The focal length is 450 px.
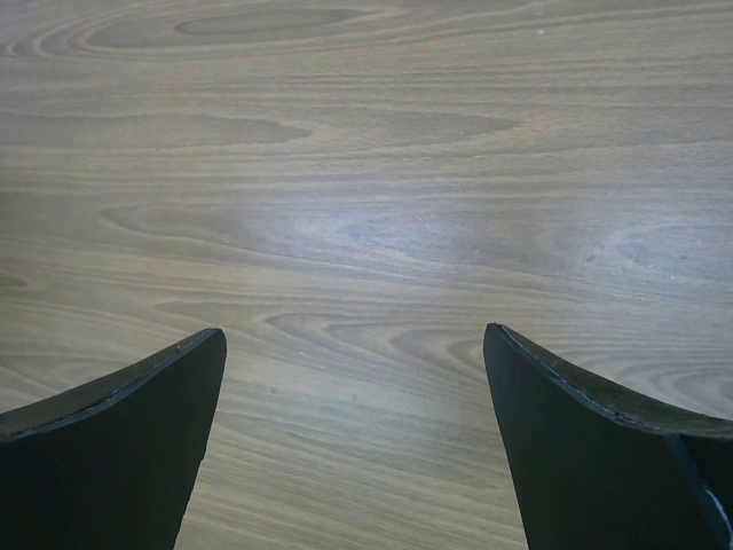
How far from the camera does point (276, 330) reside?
307 mm

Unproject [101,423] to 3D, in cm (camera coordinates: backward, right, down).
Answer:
(-8.1, -4.8, 2.6)

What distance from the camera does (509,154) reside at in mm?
260

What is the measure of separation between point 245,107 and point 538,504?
0.307 meters

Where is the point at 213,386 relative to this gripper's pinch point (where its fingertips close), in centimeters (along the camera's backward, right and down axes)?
(1.1, -4.2, 1.4)

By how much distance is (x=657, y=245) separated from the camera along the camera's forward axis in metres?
0.233

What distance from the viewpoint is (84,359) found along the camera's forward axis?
0.366 metres

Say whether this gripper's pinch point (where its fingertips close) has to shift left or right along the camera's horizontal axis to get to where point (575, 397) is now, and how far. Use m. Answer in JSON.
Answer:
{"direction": "right", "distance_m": 0.045}

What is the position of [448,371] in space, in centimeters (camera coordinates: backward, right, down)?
(-26.8, 4.7, 5.5)

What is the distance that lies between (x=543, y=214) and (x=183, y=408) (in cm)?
21.1

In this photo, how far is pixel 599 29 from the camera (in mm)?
246

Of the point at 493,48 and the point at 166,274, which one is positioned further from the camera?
the point at 166,274

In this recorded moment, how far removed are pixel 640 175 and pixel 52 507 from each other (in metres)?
0.271

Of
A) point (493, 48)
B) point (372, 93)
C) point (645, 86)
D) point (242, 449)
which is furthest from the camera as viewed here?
point (242, 449)

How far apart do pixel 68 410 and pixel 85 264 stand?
0.343m

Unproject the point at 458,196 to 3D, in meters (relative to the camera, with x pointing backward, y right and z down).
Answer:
(-0.269, 0.053, -0.049)

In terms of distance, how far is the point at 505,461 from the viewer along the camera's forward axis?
10.04 inches

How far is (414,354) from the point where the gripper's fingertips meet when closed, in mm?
133

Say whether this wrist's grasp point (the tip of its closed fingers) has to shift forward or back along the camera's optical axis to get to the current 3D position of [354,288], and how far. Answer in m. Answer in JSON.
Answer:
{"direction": "forward", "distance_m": 0.140}

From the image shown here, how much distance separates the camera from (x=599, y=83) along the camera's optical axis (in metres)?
0.245

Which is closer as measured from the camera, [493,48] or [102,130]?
[493,48]

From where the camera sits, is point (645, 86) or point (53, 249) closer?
point (645, 86)

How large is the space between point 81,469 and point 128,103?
1.187 ft

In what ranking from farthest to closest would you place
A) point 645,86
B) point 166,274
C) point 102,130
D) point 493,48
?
point 102,130, point 166,274, point 493,48, point 645,86

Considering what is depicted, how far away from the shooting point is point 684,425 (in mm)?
67

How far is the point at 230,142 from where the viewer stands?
1.065ft

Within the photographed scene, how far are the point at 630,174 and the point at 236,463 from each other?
30.6 cm
